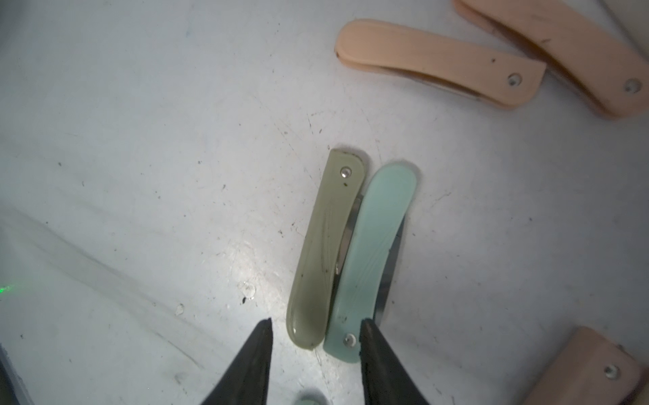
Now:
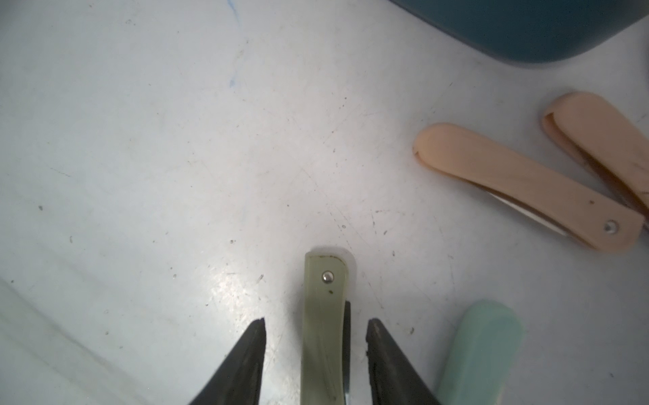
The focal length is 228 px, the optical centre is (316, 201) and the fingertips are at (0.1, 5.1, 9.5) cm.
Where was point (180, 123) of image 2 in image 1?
[151, 76]
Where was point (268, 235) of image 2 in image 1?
[226, 152]
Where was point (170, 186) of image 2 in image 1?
[149, 128]
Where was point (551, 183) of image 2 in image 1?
[456, 52]
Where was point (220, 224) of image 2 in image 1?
[188, 150]
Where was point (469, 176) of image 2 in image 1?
[383, 62]
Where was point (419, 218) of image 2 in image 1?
[348, 112]
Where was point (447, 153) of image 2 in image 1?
[362, 46]
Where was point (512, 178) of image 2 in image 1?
[421, 55]
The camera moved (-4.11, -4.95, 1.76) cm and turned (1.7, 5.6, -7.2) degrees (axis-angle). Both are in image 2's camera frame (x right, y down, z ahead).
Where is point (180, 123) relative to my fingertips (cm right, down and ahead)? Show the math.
Same point in image 1: (151, 76)
Lens distortion: small
Without the rotation = (151, 76) rotated by (-1.7, -5.6, 7.2) degrees = (136, 53)
Shift in y = 53 - 123 = -70 px
Pixels from centre = 53 - 201 = -148 px
Depth = (focal length * move down - pixels from centre * move ahead) / shift = (228 * (-4.95) - (-148) * 1.76) / (-70) = (-1128.6 - (-260.48)) / (-70) = -868.12 / (-70) = 12.4 cm
Right of the camera ~ -7.4 cm
Down from the camera ~ -4.0 cm
From the fingertips = (right, down, depth) - fingertips = (-7.4, -4.0, 12.4) - (0.1, 5.1, 9.5) = (-7.5, -9.1, 2.9) cm
If I closed now, would that point be between the fingertips? no
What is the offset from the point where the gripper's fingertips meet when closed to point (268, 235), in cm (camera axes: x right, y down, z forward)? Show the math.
Same point in image 1: (226, 152)
Lens distortion: small
Without the rotation = (226, 152) rotated by (-1.7, -5.6, 7.2) degrees = (207, 144)
Shift in y = 144 - 235 = -91 px
Pixels from centre = 144 - 201 = -57 px
Depth = (focal length * move down - pixels from centre * move ahead) / shift = (228 * (-4.95) - (-57) * 1.76) / (-91) = (-1128.6 - (-100.32)) / (-91) = -1028.28 / (-91) = 11.3 cm
Right of the camera ~ -2.4 cm
Down from the camera ~ 1.5 cm
From the fingertips = (right, down, depth) - fingertips = (-2.4, 1.5, 11.3) - (0.1, 5.1, 9.5) = (-2.5, -3.6, 1.8) cm
If I closed now, would that point be between the fingertips? no
